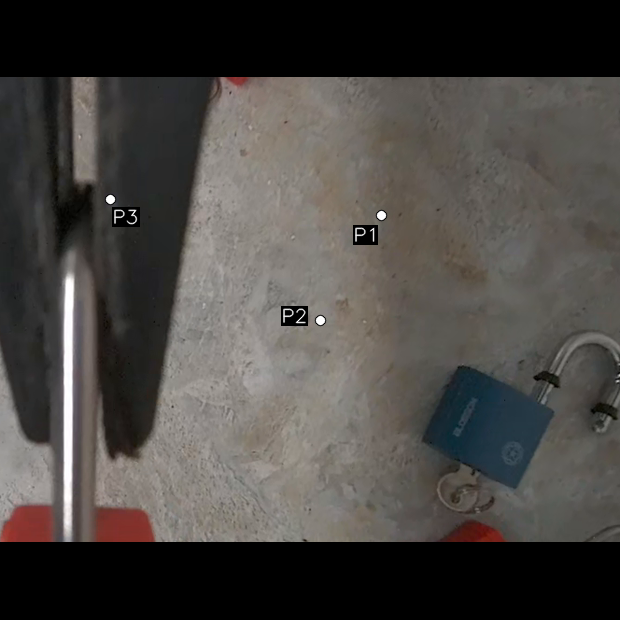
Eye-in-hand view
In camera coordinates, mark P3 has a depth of 2.0in.
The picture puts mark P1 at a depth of 13.9in.
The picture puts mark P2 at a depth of 13.5in.
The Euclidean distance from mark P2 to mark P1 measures 2.3in.
